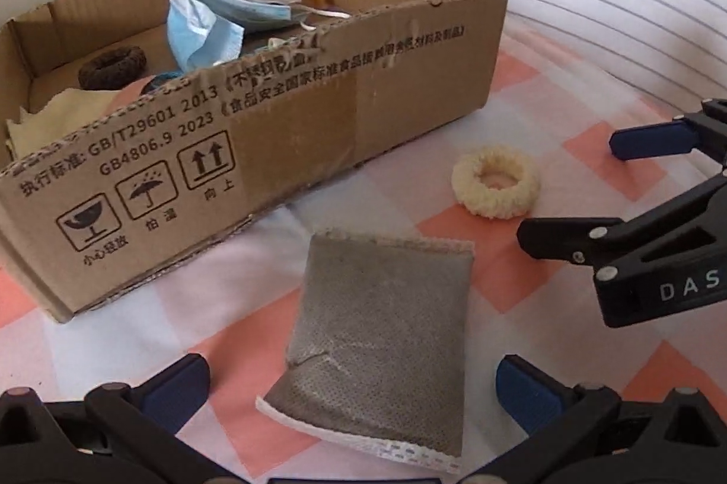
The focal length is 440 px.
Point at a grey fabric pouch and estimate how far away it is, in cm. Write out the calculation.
Pixel: (382, 333)
Edges: (289, 343), (465, 358)
Span in pixels = √((465 - 289)² + (358 - 343)²) = 177 px
True span ≈ 5.8 cm
Distance = focal length · true span / span in pixels = 440 · 5.8 / 177 = 14.4 cm
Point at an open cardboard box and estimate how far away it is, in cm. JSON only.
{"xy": [300, 93], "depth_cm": 15.3}
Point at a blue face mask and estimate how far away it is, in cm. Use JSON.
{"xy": [205, 25], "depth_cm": 19.9}
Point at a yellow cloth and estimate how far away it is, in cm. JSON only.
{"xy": [63, 120], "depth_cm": 20.0}
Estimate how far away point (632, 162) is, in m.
0.220
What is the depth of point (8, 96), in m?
0.186
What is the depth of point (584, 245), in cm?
14.6
